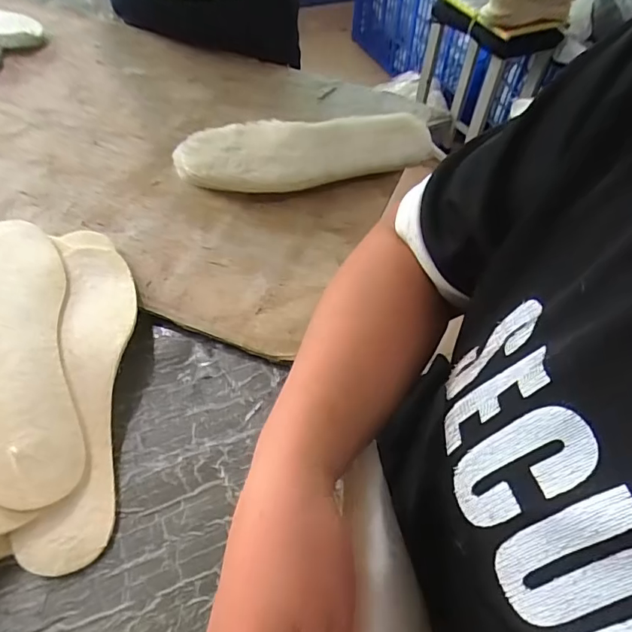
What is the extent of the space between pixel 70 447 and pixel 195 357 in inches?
4.73

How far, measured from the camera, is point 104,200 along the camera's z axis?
21.15 inches

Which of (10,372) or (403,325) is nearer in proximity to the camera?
(403,325)

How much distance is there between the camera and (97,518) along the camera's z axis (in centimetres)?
34.6

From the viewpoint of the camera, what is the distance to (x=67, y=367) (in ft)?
1.270

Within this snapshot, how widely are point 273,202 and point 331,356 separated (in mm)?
317

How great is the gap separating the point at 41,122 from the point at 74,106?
0.047m

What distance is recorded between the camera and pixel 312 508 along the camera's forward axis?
0.227 metres

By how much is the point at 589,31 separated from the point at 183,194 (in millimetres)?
1525

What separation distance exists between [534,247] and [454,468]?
0.118m

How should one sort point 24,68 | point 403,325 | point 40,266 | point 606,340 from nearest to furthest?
point 606,340 < point 403,325 < point 40,266 < point 24,68

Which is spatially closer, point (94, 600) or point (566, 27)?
point (94, 600)

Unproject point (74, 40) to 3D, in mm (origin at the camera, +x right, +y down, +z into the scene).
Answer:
(-346, -396, 710)

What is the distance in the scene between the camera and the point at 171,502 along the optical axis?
36.2cm

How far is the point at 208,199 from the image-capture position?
1.805 ft

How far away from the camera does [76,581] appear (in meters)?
0.330

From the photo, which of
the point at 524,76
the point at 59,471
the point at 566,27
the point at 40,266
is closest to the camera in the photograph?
the point at 59,471

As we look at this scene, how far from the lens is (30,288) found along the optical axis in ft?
1.358

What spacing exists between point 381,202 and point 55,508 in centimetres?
42.6

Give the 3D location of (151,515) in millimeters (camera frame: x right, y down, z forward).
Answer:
(-119, 144, 357)

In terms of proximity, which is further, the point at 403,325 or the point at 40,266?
the point at 40,266

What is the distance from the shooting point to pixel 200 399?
0.413 metres

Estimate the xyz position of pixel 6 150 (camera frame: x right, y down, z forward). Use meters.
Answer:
(-0.365, -0.195, 0.583)
